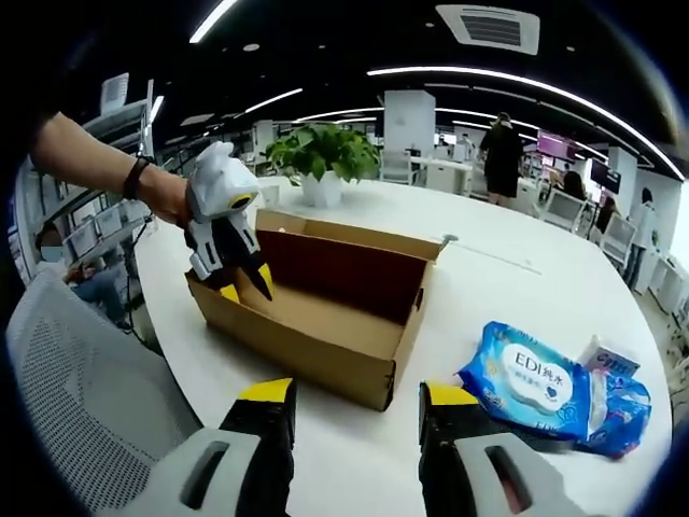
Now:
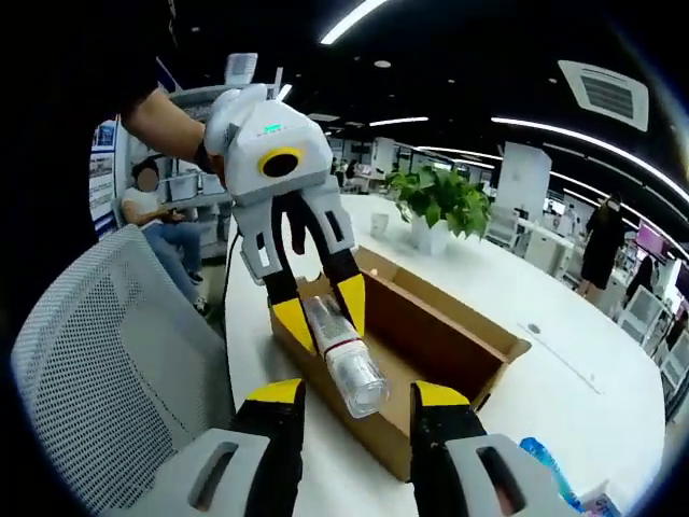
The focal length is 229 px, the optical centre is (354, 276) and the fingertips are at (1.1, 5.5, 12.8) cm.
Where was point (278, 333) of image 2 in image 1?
[211, 318]
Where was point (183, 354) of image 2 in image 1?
[140, 389]
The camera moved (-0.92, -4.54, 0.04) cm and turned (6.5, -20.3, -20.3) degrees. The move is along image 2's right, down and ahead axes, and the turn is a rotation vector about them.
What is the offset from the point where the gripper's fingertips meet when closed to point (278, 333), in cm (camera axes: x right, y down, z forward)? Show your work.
Same point in image 1: (211, 318)
Lens distortion: too large to triangulate
Depth by eye ~ 32.4 cm
Right of the camera ~ -11.6 cm
Down from the camera ~ 8.6 cm
From the fingertips = (right, down, depth) - fingertips = (-11.6, 8.6, 32.4) - (1.1, 5.5, 12.8) = (-12.7, 3.1, 19.6) cm
Between the fingers? no
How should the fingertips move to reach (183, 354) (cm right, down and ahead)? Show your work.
Same point in image 1: (140, 389)
Lens distortion: too large to triangulate
Depth by eye ~ 21.1 cm
Right of the camera ~ -21.2 cm
Down from the camera ~ 9.7 cm
From the fingertips = (right, down, depth) - fingertips = (-21.2, 9.7, 21.1) - (1.1, 5.5, 12.8) = (-22.3, 4.2, 8.3) cm
Between the fingers? no
